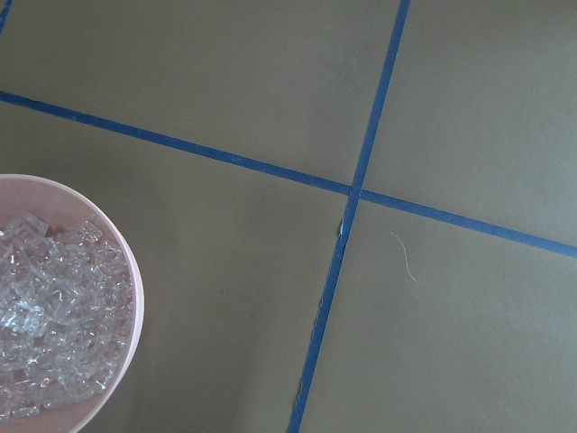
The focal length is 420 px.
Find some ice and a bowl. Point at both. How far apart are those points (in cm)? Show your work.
Ice: at (67, 308), depth ~ 33.7 cm
Bowl: at (60, 207), depth ~ 34.0 cm
Gap across the image ~ 8.3 cm
Depth gap = 34.0 - 33.7 = 0.3 cm
Total distance = sqrt(gap across the image**2 + depth gap**2) = sqrt(8.3**2 + 0.3**2) = 8.3 cm
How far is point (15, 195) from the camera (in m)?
0.328
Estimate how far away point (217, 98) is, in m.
0.420
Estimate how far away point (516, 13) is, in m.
0.441
